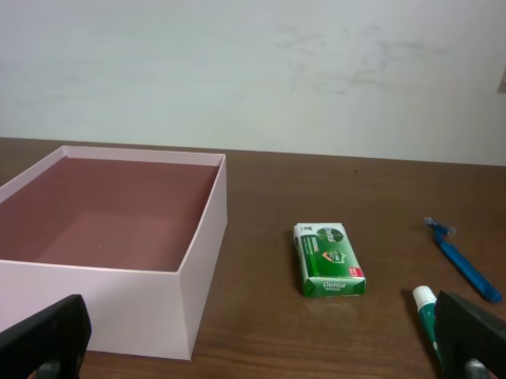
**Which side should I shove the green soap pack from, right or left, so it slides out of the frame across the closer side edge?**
Left.

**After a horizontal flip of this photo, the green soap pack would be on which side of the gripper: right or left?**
Left.

